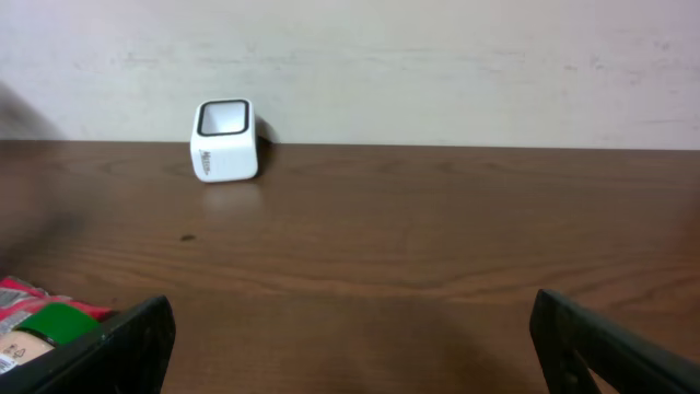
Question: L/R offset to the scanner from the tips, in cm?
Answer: 16.8 cm left

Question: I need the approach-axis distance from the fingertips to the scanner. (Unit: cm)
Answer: 40.0 cm

